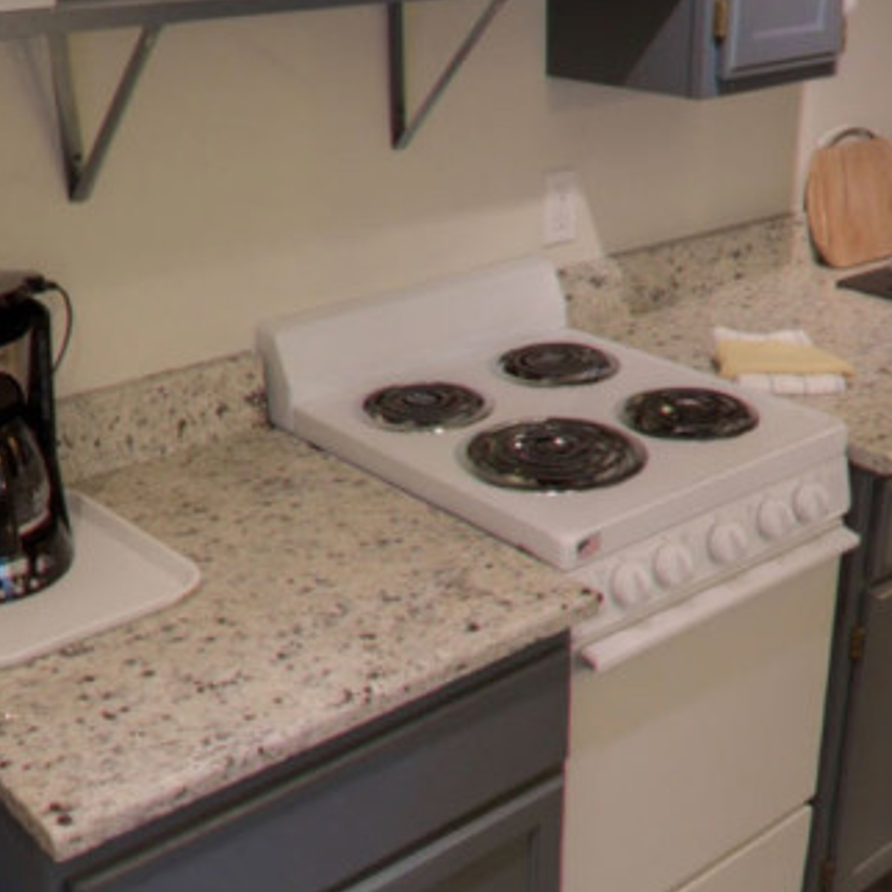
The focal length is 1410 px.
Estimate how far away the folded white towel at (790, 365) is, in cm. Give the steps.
Opposite edges: (714, 360), (850, 366)
True size ≈ 19.5 cm
Apparent size = sqrt((850 - 714)^2 + (366 - 360)^2) = 136 px
Depth = focal length * true size / apparent size = 1410 * 19.5 / 136 = 202.2 cm
